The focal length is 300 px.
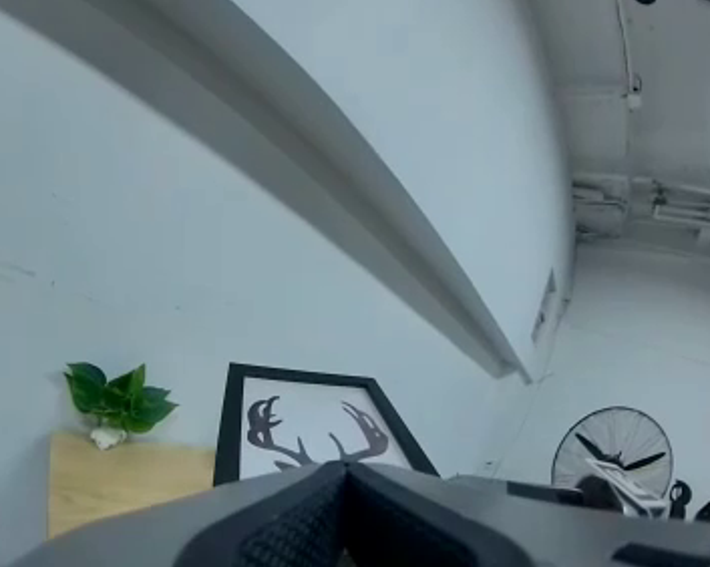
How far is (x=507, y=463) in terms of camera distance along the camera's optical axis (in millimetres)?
2235

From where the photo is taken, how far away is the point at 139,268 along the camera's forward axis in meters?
0.49

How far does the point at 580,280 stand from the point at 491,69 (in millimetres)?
2696

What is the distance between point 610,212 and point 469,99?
101.37 inches

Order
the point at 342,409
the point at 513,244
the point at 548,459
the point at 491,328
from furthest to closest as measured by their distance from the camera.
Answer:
the point at 548,459 > the point at 491,328 > the point at 513,244 > the point at 342,409

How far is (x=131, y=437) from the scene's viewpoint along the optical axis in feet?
1.59

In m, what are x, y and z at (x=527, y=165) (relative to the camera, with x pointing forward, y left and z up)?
(1.382, -0.865, 0.604)

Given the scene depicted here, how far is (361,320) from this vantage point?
0.93m

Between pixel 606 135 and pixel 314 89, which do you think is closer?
pixel 314 89

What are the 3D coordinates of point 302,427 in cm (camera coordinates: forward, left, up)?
(22.4, 4.2, -11.5)

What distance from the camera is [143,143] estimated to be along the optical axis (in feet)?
1.50

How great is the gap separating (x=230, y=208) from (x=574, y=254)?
3496mm

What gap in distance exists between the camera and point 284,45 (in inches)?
17.23

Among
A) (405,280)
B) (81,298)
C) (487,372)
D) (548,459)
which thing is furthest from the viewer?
(548,459)

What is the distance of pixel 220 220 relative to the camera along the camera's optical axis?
583 millimetres

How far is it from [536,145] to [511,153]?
434 mm

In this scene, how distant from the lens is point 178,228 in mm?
527

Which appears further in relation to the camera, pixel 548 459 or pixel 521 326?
pixel 548 459

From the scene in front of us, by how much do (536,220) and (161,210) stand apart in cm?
178.3

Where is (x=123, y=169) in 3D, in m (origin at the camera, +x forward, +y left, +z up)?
(0.442, 0.401, 0.208)

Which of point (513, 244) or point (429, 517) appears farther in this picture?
point (513, 244)

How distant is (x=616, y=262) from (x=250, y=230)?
3.60 m

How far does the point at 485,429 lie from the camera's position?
217.3 cm
